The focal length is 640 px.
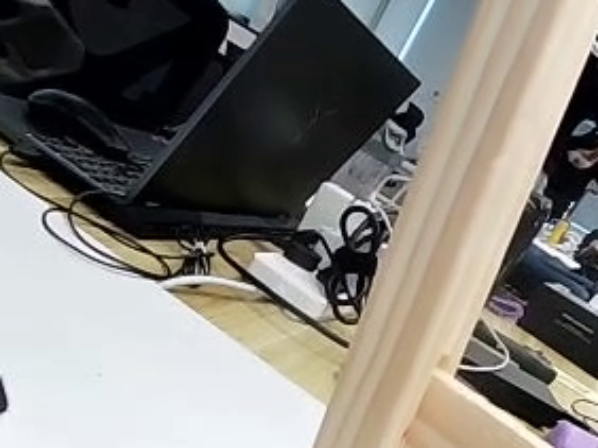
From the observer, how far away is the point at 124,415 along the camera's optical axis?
1.028 ft

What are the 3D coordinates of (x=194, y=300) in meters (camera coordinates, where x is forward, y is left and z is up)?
(0.517, 0.085, -0.062)

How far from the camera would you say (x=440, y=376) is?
15.0cm

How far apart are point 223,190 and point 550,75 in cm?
54.8

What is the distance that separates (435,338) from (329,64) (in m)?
0.507

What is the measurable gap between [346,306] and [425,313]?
48.8cm

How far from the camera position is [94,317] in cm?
39.2

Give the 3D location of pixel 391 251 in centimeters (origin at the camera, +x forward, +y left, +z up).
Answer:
(15.0, -2.1, -0.7)

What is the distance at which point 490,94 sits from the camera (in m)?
0.143

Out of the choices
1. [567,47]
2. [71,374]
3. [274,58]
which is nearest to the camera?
[567,47]

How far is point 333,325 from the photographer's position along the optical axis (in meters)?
0.613

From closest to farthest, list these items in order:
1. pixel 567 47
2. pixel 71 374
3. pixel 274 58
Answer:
pixel 567 47
pixel 71 374
pixel 274 58

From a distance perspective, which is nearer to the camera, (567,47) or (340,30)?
(567,47)

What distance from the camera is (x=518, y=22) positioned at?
0.464 feet

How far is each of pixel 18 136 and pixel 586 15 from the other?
1.872 feet

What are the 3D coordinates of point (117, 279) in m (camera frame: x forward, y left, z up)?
(0.458, 0.129, -0.040)

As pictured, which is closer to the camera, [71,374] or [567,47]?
[567,47]

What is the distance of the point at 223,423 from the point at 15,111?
466 mm

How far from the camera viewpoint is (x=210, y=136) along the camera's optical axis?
0.579 meters

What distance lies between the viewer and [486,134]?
14.3 cm

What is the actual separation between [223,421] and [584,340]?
0.971 meters

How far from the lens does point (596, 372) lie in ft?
3.656
